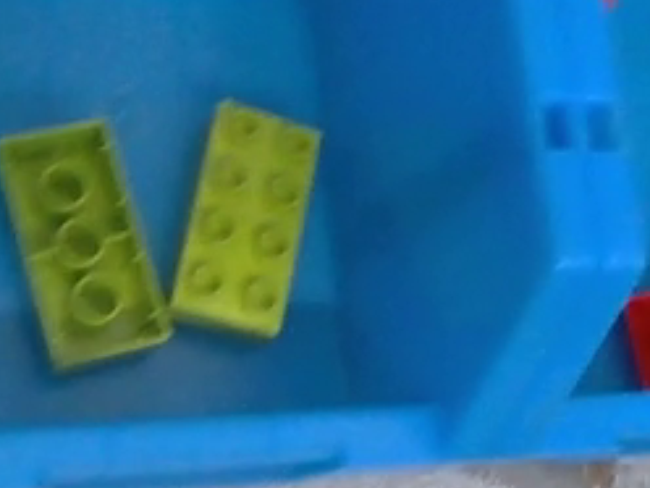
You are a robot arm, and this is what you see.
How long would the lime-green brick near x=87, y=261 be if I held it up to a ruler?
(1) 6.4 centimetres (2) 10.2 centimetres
(1) 6.4 centimetres
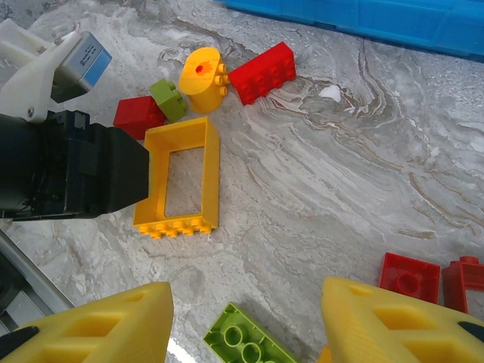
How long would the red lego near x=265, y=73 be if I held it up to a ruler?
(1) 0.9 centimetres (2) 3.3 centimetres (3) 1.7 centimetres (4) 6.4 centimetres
(4) 6.4 centimetres
